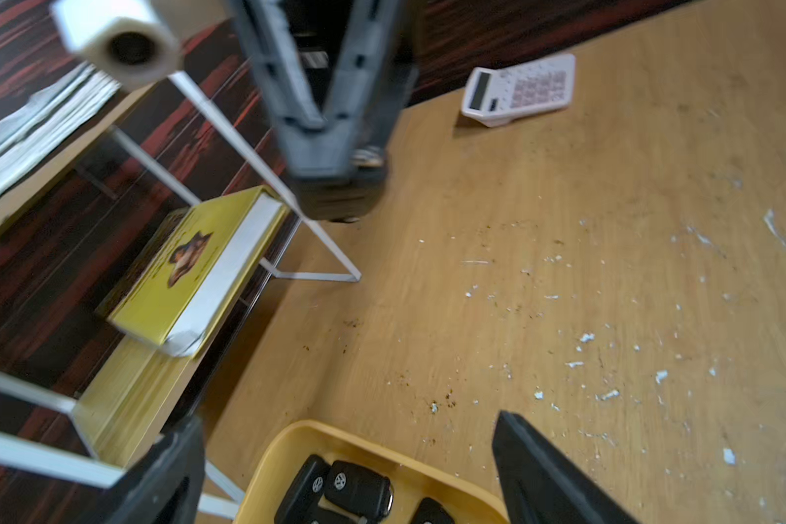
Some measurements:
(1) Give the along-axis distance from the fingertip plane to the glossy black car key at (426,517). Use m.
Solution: About 0.072 m along the axis.
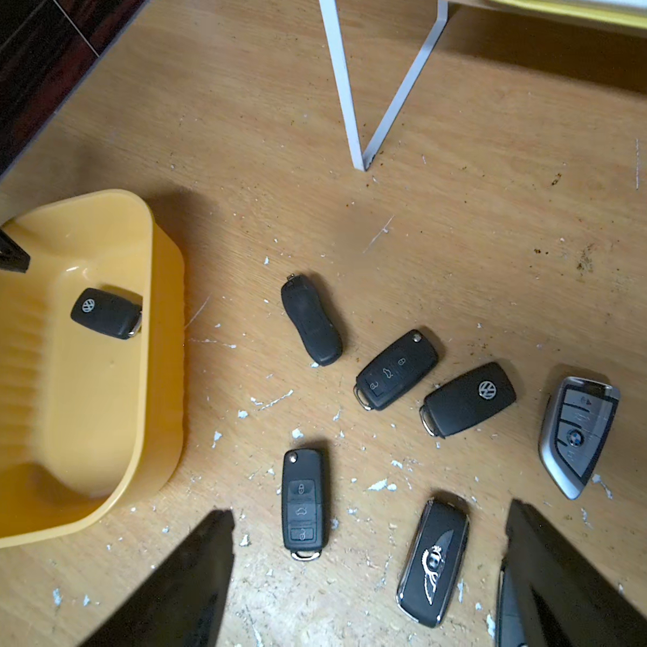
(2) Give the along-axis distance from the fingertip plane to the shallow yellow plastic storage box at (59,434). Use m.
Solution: About 0.180 m along the axis.
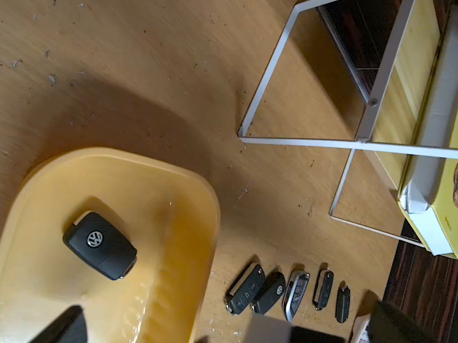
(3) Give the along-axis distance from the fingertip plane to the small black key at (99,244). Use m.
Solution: About 0.131 m along the axis.
